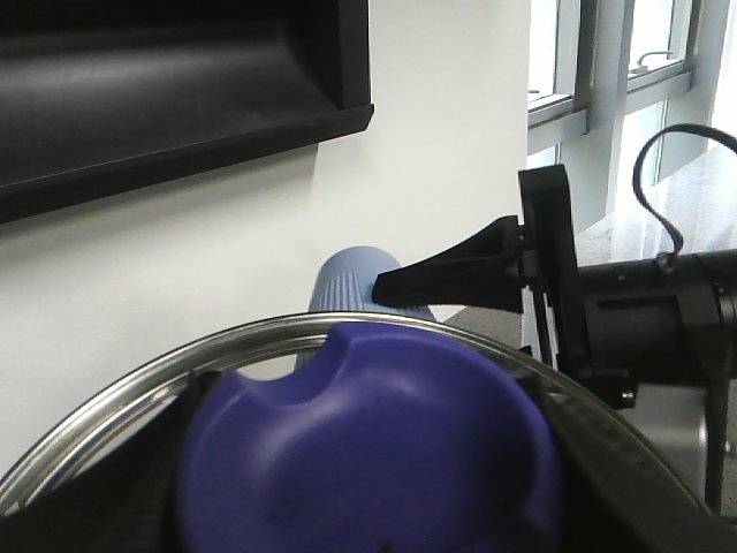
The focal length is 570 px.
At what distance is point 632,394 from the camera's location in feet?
0.797

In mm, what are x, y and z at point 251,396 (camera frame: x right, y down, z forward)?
(-21, 26, 103)

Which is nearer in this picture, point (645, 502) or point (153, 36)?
point (645, 502)

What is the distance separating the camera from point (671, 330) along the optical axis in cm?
23.7

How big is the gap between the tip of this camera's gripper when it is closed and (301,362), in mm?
80

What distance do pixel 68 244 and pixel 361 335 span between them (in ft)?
1.181

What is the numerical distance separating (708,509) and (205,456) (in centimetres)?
7.2

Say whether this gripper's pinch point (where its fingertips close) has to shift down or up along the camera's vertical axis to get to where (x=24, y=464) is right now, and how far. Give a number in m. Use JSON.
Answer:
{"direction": "down", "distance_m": 0.024}

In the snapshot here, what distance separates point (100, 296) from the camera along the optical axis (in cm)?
43.3

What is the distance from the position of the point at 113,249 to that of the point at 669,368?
37.5 cm

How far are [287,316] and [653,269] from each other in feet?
0.532

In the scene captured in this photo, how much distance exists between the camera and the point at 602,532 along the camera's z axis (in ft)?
0.275

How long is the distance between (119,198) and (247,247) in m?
0.124

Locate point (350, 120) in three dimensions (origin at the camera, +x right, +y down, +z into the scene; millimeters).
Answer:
(-16, -113, 480)

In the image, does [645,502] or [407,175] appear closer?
[645,502]

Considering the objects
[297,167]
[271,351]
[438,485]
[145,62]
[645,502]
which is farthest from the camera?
[297,167]

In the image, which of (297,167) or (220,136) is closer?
(220,136)

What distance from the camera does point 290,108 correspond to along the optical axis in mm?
449

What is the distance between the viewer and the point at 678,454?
193mm

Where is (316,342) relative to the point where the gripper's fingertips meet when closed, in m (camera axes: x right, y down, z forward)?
(-0.017, -0.003, 0.074)

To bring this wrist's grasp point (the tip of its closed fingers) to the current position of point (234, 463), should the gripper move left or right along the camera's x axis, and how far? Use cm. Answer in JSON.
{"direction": "left", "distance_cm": 2.2}

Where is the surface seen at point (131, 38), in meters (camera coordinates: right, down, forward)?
(-0.158, -0.143, 0.382)

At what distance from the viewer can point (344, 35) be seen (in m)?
0.450

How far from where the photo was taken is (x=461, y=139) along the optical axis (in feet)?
2.324

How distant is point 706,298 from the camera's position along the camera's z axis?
0.233m

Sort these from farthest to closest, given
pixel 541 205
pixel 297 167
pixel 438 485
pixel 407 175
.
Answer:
1. pixel 407 175
2. pixel 297 167
3. pixel 541 205
4. pixel 438 485

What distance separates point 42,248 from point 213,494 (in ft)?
1.211
